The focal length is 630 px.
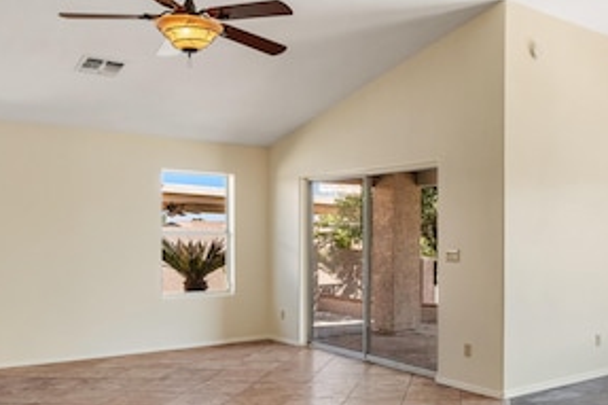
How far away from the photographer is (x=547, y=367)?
5424 mm

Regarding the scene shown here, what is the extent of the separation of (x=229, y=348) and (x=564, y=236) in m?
4.45

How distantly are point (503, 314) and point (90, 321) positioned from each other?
191 inches

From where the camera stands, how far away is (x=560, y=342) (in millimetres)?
5534

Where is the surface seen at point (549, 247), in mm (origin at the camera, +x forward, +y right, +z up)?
(5522, 2281, -412)

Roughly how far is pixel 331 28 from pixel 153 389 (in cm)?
366

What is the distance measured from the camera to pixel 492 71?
5388 mm

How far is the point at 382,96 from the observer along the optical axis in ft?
22.3

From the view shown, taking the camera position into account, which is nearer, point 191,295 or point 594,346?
point 594,346

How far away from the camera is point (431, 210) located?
8.25m

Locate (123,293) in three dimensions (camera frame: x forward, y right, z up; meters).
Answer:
(7.82, -2.11, -1.13)

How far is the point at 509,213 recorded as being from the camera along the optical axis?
5262 mm

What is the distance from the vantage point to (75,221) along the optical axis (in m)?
7.58

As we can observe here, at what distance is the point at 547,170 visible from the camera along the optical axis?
556 centimetres

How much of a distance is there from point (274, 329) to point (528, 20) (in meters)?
5.22

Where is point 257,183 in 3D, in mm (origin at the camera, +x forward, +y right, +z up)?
(8831, -584, 217)

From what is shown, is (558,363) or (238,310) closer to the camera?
(558,363)

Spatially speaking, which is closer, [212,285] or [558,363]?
[558,363]

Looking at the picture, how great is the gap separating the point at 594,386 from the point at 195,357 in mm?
4511

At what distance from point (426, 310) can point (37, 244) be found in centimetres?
490

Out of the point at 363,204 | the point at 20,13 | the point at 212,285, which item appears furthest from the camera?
the point at 212,285

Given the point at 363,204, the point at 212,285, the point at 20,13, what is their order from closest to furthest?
the point at 20,13 < the point at 363,204 < the point at 212,285

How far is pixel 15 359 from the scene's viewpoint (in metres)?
7.19
